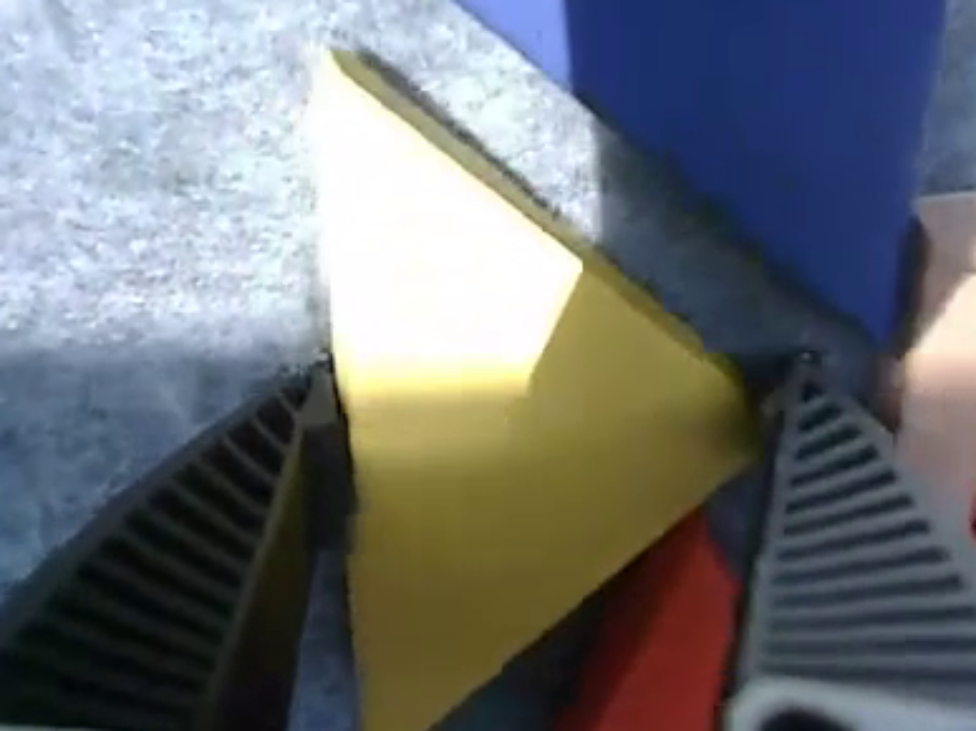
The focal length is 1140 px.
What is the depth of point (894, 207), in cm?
10.0
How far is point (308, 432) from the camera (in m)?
0.113
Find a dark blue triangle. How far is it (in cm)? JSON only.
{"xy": [742, 6], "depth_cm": 9.0}
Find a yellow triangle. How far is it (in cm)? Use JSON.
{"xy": [540, 419], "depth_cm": 11.7}
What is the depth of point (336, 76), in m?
0.098
